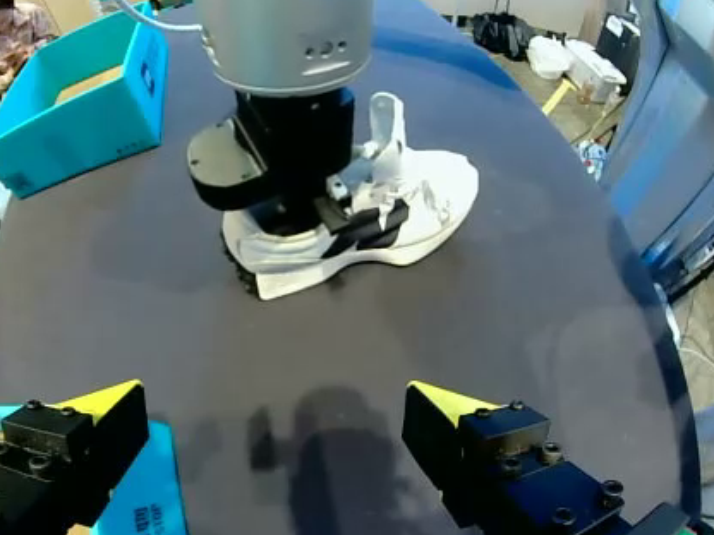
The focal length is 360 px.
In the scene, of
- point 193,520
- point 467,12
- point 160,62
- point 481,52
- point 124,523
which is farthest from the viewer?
point 467,12

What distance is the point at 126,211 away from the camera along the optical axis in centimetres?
41.6

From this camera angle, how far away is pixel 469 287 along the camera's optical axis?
1.271 feet

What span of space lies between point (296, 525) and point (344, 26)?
37.4 centimetres

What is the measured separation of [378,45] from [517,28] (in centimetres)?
201.3

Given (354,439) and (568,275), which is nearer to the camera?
(354,439)

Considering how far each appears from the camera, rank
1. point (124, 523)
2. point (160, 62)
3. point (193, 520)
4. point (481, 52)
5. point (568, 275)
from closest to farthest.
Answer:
1. point (124, 523)
2. point (193, 520)
3. point (568, 275)
4. point (160, 62)
5. point (481, 52)

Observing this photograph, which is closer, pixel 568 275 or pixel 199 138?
pixel 199 138

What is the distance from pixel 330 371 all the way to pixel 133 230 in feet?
1.012

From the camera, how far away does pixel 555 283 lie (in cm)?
39.3

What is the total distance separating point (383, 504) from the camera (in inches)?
11.15

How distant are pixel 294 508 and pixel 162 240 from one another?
340mm

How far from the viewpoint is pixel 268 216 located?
1.019ft

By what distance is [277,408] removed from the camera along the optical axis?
0.320 meters

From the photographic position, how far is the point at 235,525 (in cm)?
26.3

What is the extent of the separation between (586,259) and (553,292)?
8.1cm

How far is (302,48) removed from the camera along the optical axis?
0.146 metres

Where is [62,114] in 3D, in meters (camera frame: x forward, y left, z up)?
(0.345, 0.396, 0.216)

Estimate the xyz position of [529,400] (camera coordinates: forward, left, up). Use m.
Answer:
(0.331, -0.186, -0.136)

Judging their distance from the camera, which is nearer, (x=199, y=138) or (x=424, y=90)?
(x=199, y=138)

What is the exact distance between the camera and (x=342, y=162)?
253 mm

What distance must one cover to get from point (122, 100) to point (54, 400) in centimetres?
40.7

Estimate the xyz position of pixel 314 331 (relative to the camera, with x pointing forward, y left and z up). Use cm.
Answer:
(35.8, 4.1, -6.4)
